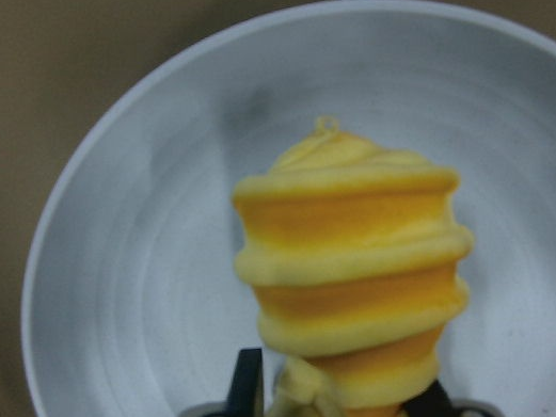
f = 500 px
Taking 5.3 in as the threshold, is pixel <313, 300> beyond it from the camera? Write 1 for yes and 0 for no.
0
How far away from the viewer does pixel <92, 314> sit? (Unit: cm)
The camera is 16.0 cm from pixel <92, 314>.
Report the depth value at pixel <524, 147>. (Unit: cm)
15.2 cm or so.
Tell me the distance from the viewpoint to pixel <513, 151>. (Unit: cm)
About 15.2 cm.
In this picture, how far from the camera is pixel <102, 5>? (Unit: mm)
That's 149 mm.
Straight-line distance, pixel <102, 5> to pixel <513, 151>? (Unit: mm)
It's about 133 mm.
